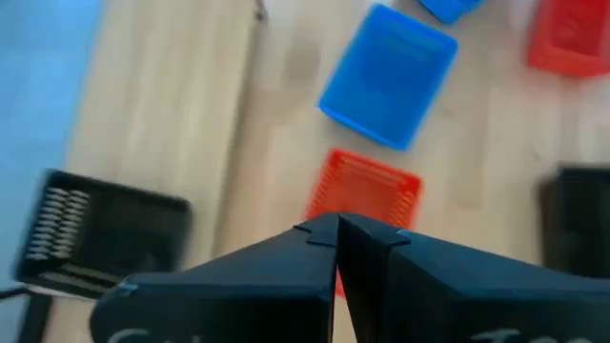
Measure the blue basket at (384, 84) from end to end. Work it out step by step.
Actual size ≈ 15.7 cm
Endpoints: (359, 132), (416, 21)
Size in pixels = √((416 − 359)² + (132 − 21)²) = 125 px
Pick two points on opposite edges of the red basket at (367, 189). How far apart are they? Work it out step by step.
Actual size ≈ 12.2 cm
Endpoints: (318, 182), (412, 213)
Size in pixels = √((412 − 318)² + (213 − 182)²) = 99 px
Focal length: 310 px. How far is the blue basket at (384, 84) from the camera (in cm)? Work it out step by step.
Depth = focal length × actual size ÷ size in pixels = 310 × 15.7 ÷ 125 = 38.9 cm
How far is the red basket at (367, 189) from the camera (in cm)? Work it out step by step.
Depth = focal length × actual size ÷ size in pixels = 310 × 12.2 ÷ 99 = 38.2 cm
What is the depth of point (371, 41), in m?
0.43
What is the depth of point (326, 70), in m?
0.44
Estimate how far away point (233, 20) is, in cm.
43.4
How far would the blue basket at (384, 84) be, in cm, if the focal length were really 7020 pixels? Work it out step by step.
Depth = focal length × actual size ÷ size in pixels = 7020 × 15.7 ÷ 125 = 881.7 cm
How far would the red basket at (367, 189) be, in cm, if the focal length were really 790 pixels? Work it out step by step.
Depth = focal length × actual size ÷ size in pixels = 790 × 12.2 ÷ 99 = 97.4 cm
